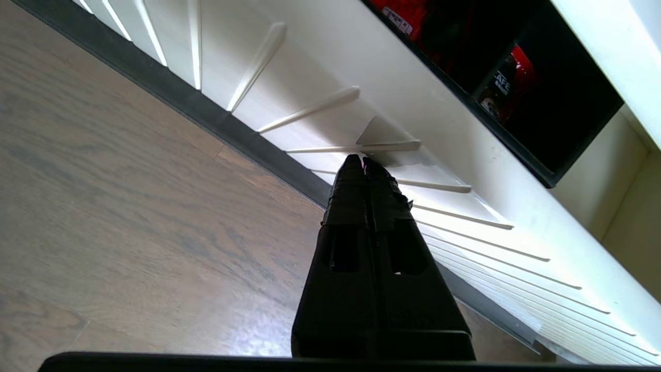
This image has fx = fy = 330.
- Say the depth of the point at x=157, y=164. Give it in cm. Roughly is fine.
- 44 centimeters
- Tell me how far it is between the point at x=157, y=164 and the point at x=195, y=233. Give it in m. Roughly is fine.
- 0.11 meters
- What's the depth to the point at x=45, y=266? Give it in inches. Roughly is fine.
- 16 inches
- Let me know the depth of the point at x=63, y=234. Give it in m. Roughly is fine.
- 0.41 meters
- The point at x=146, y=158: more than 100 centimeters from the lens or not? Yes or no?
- no
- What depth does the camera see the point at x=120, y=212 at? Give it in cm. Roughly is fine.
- 43 centimeters
